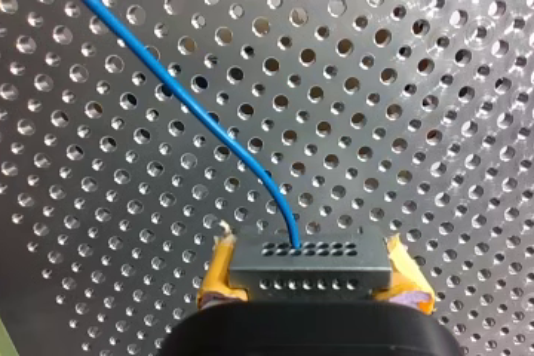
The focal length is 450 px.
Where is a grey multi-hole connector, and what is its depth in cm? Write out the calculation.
Location: (334, 270)
Opposite edges: (230, 266), (389, 263)
Size in the image = √((389 − 230)² + (266 − 263)²) = 159 px
True size ≈ 4.0 cm
Depth = focal length × true size ÷ size in the image = 450 × 4.0 ÷ 159 = 11.3 cm
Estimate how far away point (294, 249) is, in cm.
12.0
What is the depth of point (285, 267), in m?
0.11
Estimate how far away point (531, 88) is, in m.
0.25
